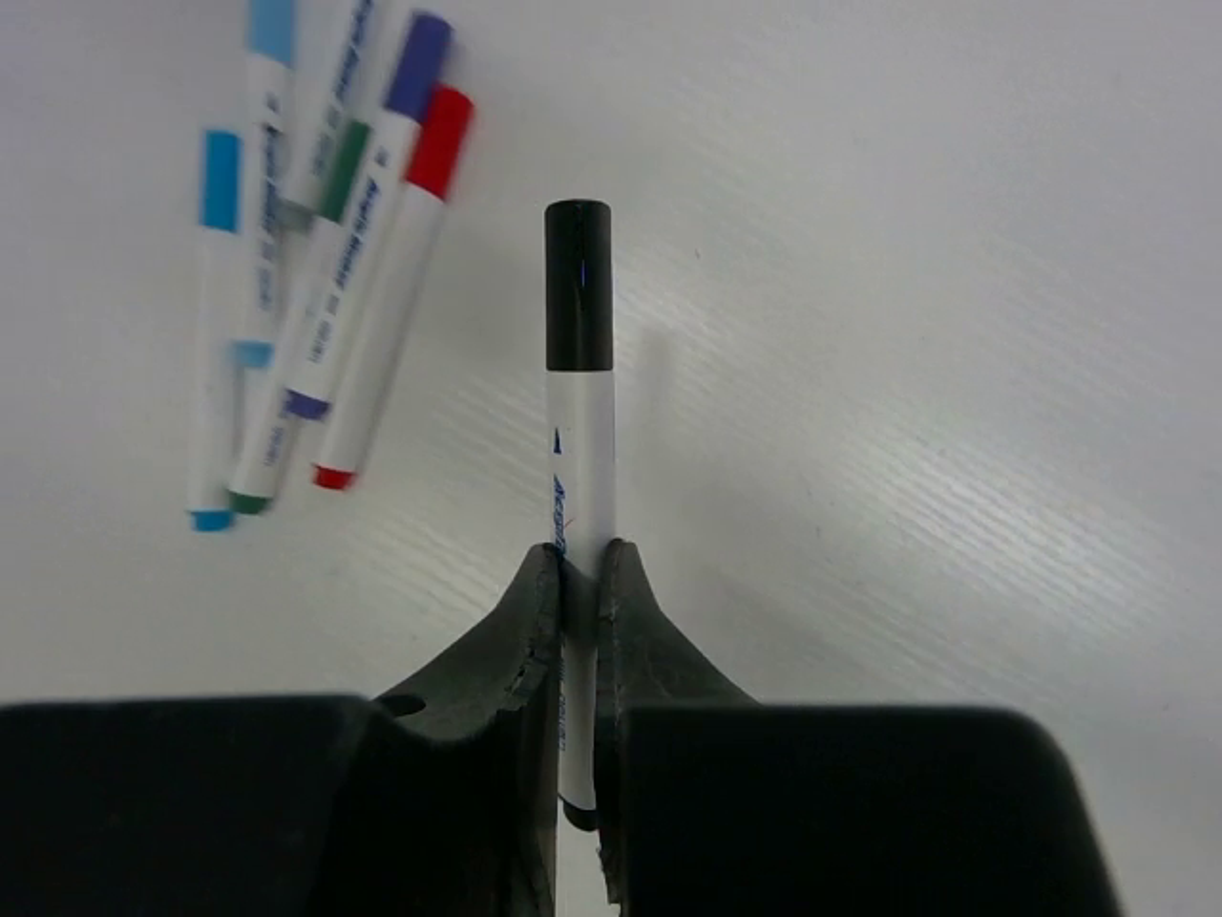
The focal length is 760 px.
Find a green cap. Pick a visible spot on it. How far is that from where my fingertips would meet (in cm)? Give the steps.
Where the fingertips would meet: at (588, 561), depth ≈ 14.9 cm
Green cap: at (354, 142), depth ≈ 21.6 cm
Forward = object depth - fingertip depth = 21.6 - 14.9 = 6.7 cm
Right of the fingertips ≈ -7.0 cm
Down from the fingertips ≈ -11.2 cm
Total distance = sqrt(forward^2 + right^2 + down^2) = sqrt(6.7^2 + (-7.0)^2 + (-11.2)^2) = 14.8 cm
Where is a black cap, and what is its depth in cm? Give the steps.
Location: (575, 224)
Opposite edges: (577, 201), (580, 371)
Span in pixels = sqrt((580 - 577)^2 + (371 - 201)^2) = 170 px
Real span ≈ 3.0 cm
Depth = focal length * real span / span in pixels = 760 * 3.0 / 170 = 13.4 cm
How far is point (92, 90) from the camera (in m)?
0.234
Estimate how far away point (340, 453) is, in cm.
21.8
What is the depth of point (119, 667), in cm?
23.8
